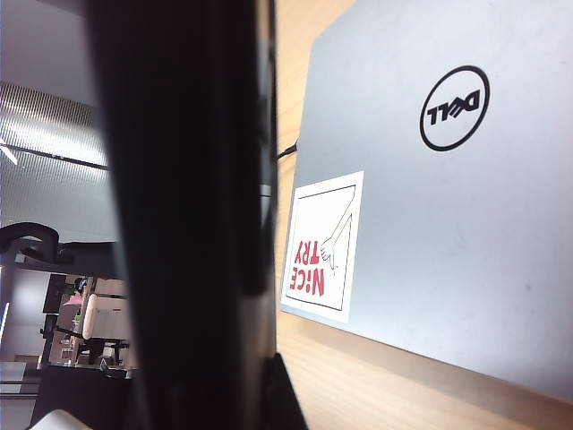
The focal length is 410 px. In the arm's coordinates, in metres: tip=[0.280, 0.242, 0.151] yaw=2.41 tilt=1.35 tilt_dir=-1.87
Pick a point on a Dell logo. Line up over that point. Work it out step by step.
Dell logo: pixel (454, 107)
Where the gripper would land: (561, 406)
Offset right in the image ≈ 0.007 m, ignoring height (the point only appears left of the landing spot because of the viewpoint)
Offset up in the image ≈ 0.124 m
Image right, in the arm's axes = (cos(yaw), sin(yaw)) = (cos(2.41), sin(2.41)) = (-0.744, 0.668)
Image up, in the arm's axes = (-sin(yaw), cos(yaw)) = (-0.668, -0.744)
Move = offset right * image right + offset up * image up = 0.007 * (-0.744, 0.668) + 0.124 * (-0.668, -0.744) = (-0.088, -0.088) m
New position = tip + move = (0.280, 0.242) + (-0.088, -0.088) = (0.192, 0.154) m
Distance to move = sqrt((-0.088)^2 + (-0.088)^2) = 0.124 m
Already lined up (within 0.02 m)? 0.124 >= 0.02, so no
